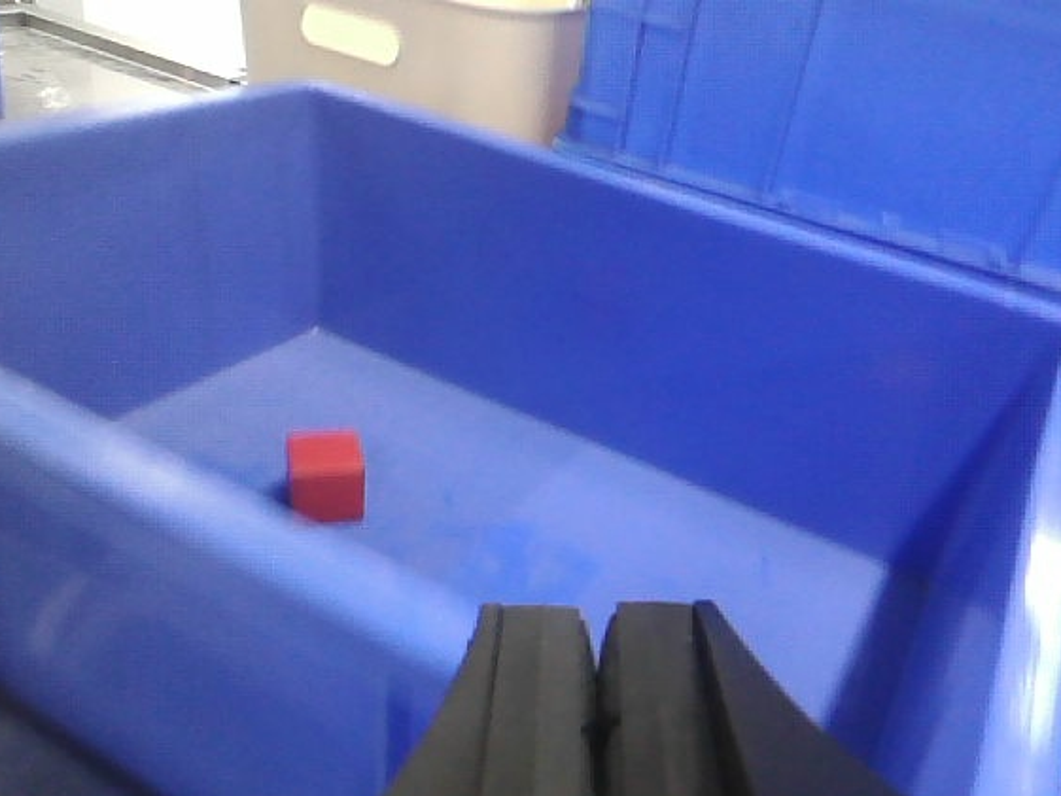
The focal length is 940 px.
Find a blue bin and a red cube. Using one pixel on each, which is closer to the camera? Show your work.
Blue bin: at (581, 367), depth ≈ 56.6 cm
Red cube: at (324, 458), depth ≈ 47.0 cm
Compare the depths: 47.0 < 56.6
Closer to the camera: red cube
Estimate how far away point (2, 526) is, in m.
0.293
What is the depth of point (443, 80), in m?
0.582
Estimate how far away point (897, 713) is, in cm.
40.3
